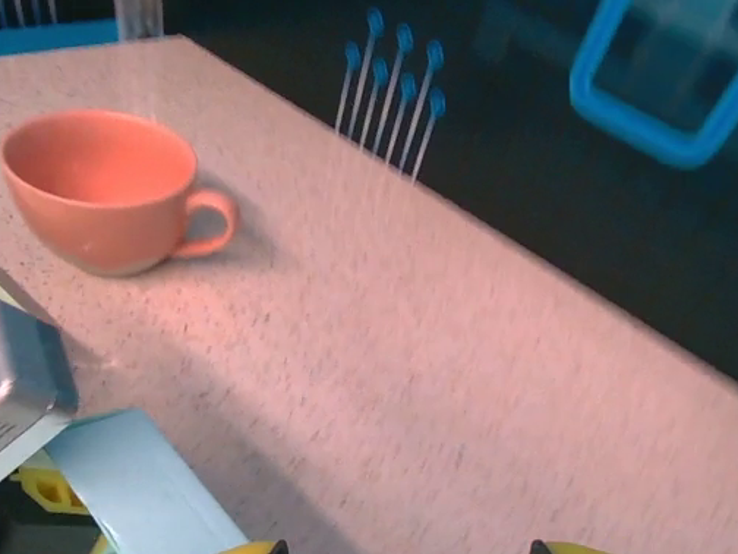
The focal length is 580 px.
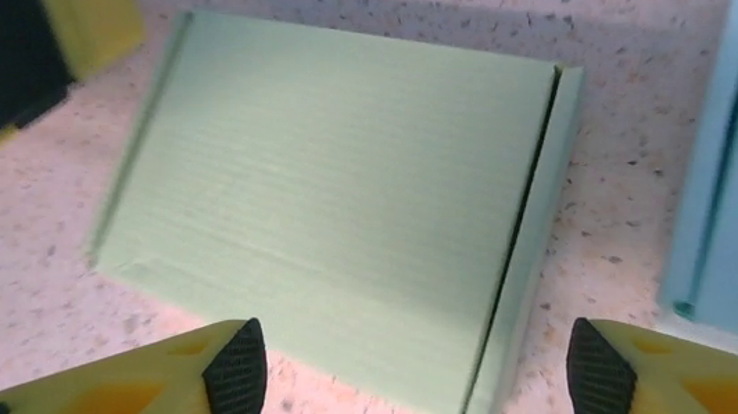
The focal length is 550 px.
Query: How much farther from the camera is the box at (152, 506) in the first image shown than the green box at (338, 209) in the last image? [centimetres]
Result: 3.3 centimeters
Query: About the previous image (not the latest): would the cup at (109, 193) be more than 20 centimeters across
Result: No
